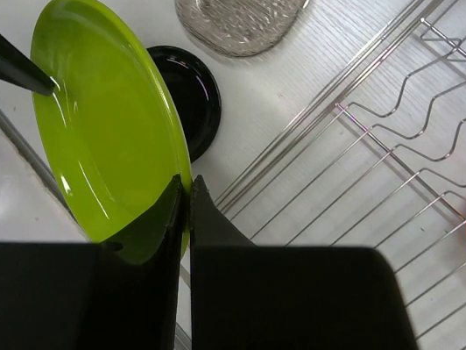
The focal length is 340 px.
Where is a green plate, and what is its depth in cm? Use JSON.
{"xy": [109, 125], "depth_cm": 20.0}
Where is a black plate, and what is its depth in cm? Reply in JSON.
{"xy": [189, 80], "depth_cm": 40.5}
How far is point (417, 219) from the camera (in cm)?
35.2
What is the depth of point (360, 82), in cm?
36.0
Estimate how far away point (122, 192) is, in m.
0.21
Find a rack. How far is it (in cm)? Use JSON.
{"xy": [376, 166], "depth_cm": 36.1}
